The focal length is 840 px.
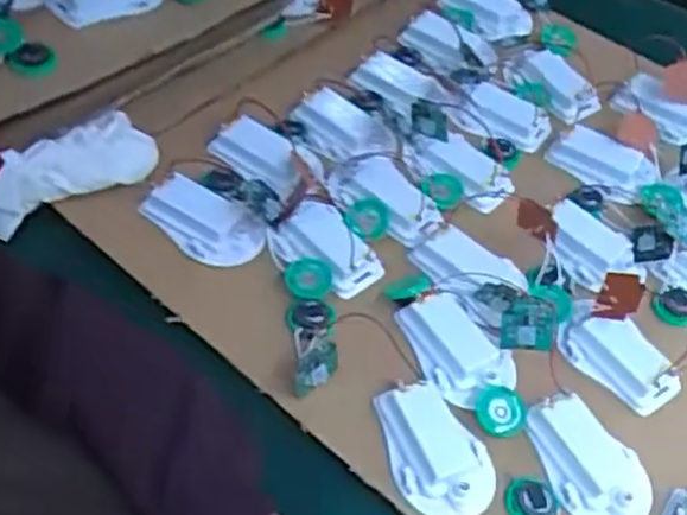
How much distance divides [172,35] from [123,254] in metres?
0.155

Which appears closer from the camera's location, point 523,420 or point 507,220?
point 523,420

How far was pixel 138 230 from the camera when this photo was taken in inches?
20.45

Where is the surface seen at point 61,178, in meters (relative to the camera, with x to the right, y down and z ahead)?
(-0.173, -0.048, 0.514)

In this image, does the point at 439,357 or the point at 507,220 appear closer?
the point at 439,357

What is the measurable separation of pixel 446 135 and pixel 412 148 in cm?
2.7

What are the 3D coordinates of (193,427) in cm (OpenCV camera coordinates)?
(-6.9, 7.8, 38.6)

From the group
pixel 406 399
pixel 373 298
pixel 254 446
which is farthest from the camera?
pixel 373 298

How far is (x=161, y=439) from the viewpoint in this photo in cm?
36.8

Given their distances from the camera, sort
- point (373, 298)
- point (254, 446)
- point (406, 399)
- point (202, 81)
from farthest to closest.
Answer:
point (202, 81) > point (373, 298) > point (406, 399) > point (254, 446)

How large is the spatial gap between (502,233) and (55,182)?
0.927 ft

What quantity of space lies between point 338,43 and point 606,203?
0.231 meters

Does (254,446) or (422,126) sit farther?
(422,126)

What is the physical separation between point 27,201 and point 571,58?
40.1 cm

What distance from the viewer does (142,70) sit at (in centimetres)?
54.2

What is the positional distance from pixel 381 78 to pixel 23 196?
0.263 m

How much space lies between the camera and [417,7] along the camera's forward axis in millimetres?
668

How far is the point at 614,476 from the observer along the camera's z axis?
0.449 meters

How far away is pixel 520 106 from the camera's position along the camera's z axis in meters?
0.605

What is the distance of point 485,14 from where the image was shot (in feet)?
2.234

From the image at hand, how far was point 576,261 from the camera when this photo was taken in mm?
541

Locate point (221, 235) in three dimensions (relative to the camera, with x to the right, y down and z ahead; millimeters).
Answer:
(-74, -13, 508)

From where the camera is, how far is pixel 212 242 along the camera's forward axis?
20.06 inches
